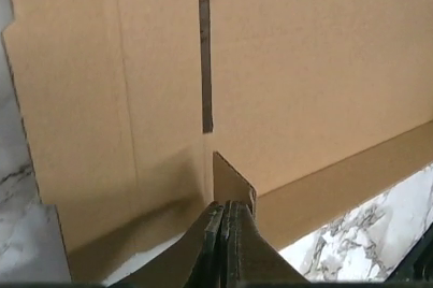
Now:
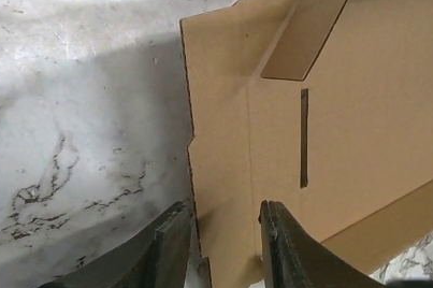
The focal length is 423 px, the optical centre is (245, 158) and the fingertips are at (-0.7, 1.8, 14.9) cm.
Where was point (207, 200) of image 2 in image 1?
[47, 122]
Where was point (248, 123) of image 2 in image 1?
[120, 29]
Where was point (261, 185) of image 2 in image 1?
[145, 120]
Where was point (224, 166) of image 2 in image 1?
[78, 79]
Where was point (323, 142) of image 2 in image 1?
[237, 78]
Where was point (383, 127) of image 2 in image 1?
[315, 71]
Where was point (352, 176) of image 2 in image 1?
[277, 129]
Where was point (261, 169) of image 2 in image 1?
[143, 98]
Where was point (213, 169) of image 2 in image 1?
[56, 79]
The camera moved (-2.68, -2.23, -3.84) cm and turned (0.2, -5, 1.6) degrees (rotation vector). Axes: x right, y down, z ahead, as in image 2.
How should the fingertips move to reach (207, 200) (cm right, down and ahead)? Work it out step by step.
Match in image 1: (47, 122)
Lens distortion: small
Without the rotation = (47, 122) rotated by (-0.2, 5, -1.6) degrees = (90, 130)
Shift in x = 90 - 207 = -117 px
Pixels from centre = 90 - 245 = -155 px
Depth = (focal length × move right - pixels from centre × move ahead) / shift = (423 × (-2.68) - (-155) × (-3.84)) / (-117) = (-1133.64 - 595.2) / (-117) = -1728.84 / (-117) = 14.8 cm
Right of the camera = (x - centre x) × depth / focal length = (207 - 245) × 14.8 / 423 = -1.3 cm
Down from the camera = (y - centre y) × depth / focal length = (200 - 158) × 14.8 / 423 = 1.5 cm
From the fingertips = (right, down, depth) - fingertips = (-1.3, 1.5, 14.8) - (-0.7, 1.8, 14.9) = (-0.6, -0.3, -0.1) cm
Between the fingers? yes
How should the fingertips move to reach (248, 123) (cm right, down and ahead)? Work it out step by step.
Match in image 1: (120, 29)
Lens distortion: small
Without the rotation = (120, 29) rotated by (-0.2, 5, -1.6) degrees = (156, 36)
Shift in x = 156 - 248 = -92 px
Pixels from centre = 156 - 245 = -89 px
Depth = (focal length × move right - pixels from centre × move ahead) / shift = (423 × (-2.68) - (-89) × (-3.84)) / (-92) = (-1133.64 - 341.76) / (-92) = -1475.4 / (-92) = 16.0 cm
Right of the camera = (x - centre x) × depth / focal length = (248 - 245) × 16.0 / 423 = 0.1 cm
Down from the camera = (y - centre y) × depth / focal length = (123 - 158) × 16.0 / 423 = -1.3 cm
From the fingertips = (right, down, depth) - fingertips = (0.1, -1.3, 16.0) - (-0.7, 1.8, 14.9) = (0.8, -3.1, 1.1) cm
Between the fingers? no
